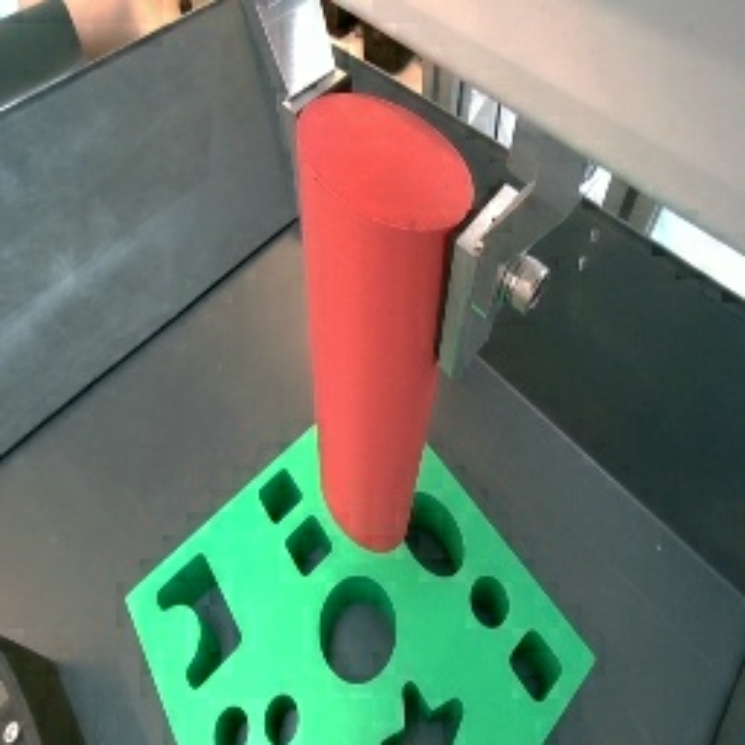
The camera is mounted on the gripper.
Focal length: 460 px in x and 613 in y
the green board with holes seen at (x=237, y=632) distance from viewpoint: 354 mm.
